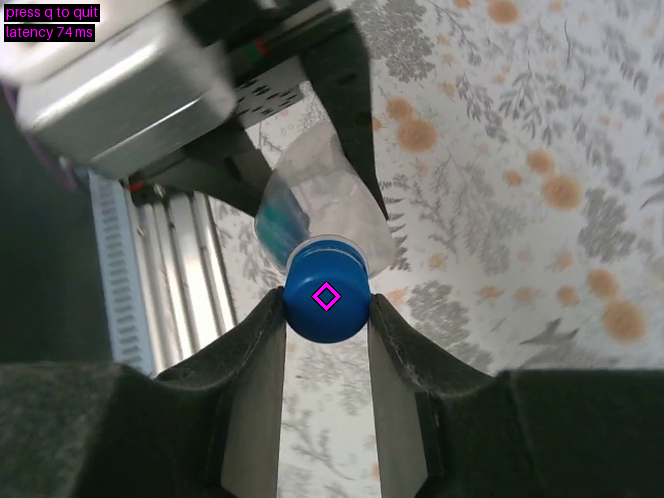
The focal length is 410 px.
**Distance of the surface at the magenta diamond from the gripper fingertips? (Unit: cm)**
around 1.7 centimeters

